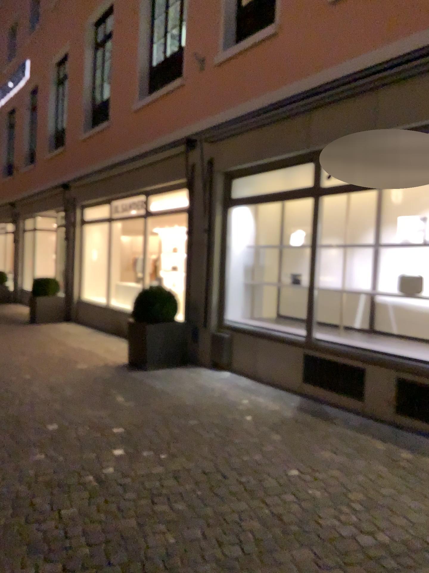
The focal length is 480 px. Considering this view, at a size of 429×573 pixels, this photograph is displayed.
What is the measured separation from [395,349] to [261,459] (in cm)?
173

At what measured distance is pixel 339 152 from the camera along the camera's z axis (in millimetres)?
4609

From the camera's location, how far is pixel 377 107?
4.14 m

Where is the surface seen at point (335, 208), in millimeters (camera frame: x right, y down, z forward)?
(1253, -741, 4969)

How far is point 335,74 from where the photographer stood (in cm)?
438

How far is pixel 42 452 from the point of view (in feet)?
11.2

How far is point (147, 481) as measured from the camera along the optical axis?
297 centimetres

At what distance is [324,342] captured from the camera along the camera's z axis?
4.77 m

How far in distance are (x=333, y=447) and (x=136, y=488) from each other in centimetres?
148

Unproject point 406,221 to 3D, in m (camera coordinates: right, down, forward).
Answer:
(1.82, -0.55, 4.55)

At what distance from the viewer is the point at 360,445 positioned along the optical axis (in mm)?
3566

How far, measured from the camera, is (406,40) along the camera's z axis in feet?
12.6

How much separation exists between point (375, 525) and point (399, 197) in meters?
3.01

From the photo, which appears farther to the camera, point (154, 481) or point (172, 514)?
point (154, 481)

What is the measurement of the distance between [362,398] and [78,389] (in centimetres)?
279

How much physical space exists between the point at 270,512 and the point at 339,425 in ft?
5.22

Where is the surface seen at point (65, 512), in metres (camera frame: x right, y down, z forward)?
(-0.80, 1.25, 2.59)

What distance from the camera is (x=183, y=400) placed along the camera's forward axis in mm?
4590

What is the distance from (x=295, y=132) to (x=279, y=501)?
3575 millimetres
